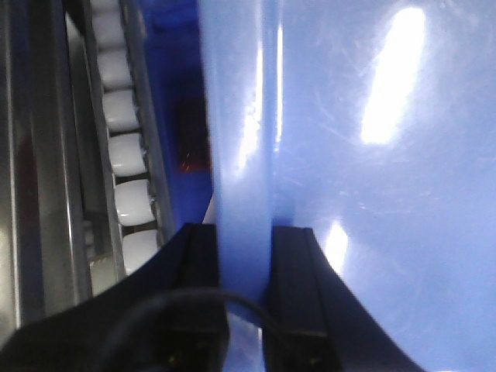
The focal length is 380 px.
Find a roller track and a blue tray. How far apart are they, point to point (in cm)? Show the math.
Roller track: pixel (125, 148), depth ~ 28.0 cm
Blue tray: pixel (372, 194), depth ~ 15.1 cm
Difference in the image plane ~ 13.8 cm
Depth difference = 28.0 - 15.1 = 12.9 cm
Total distance = sqrt(difference in the image plane**2 + depth difference**2) = sqrt(13.8**2 + 12.9**2) = 18.9 cm
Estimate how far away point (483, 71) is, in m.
0.144
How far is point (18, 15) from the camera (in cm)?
29.9
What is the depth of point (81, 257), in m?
0.266
